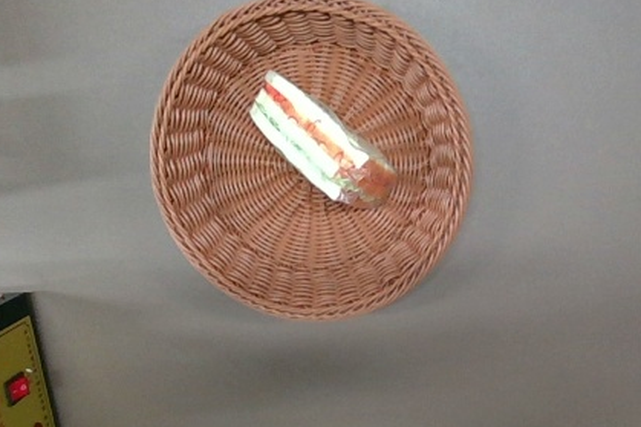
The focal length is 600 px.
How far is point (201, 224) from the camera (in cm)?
57.6
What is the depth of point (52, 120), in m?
0.580
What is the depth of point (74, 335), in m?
0.643
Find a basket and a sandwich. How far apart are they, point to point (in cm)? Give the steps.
Basket: pixel (219, 224), depth ≈ 59.1 cm
Sandwich: pixel (318, 140), depth ≈ 48.5 cm
Difference across the image ≈ 12.3 cm
Depth difference = 59.1 − 48.5 = 10.6 cm
Distance = √(difference across the image² + depth difference²) = √(12.3² + 10.6²) = 16.2 cm
